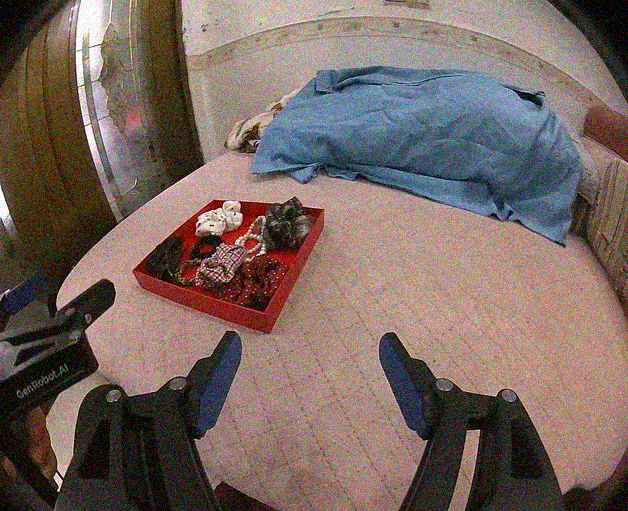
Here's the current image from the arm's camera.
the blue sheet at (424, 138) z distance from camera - 481 mm
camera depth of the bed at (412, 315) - 275 mm
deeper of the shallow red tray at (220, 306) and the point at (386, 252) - the point at (386, 252)
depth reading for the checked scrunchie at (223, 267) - 274 mm
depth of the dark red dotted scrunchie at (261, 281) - 285 mm
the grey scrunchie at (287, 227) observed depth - 351 mm
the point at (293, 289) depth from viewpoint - 315 mm
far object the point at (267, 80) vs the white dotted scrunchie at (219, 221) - the point at (267, 80)
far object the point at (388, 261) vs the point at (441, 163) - the point at (441, 163)
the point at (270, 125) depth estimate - 667 mm
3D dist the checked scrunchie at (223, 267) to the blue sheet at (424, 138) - 546 mm
